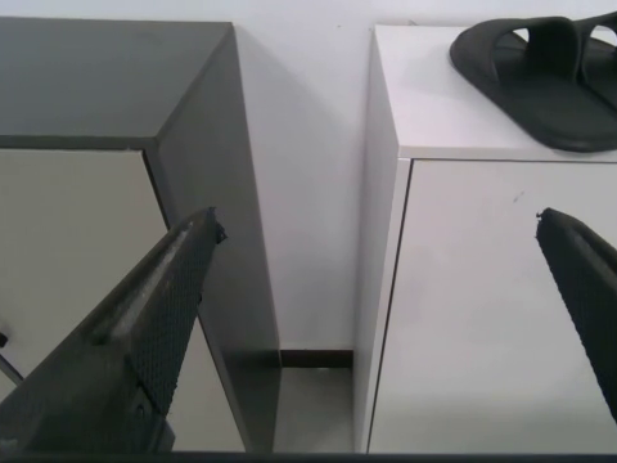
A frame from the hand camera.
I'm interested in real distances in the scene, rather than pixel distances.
Prompt: How far does pixel column 202, row 421 sit from pixel column 420, row 291?
Response: Approximately 30.0 centimeters.

Prompt: Please report the distance between the lens and pixel column 607, row 99.
Response: Roughly 24.7 centimeters.

Prompt: Give me the range from the camera to pixel column 232, row 106.
Response: I'd estimate 40.4 centimeters.

Prompt: Which one is closer to the lens, pixel column 202, row 421 or pixel column 568, row 376, in this image?
Response: Pixel column 568, row 376 sits closer.

Prompt: Need to know if pixel column 420, row 291 is further from the camera than pixel column 253, row 81. True or false?
Response: False.

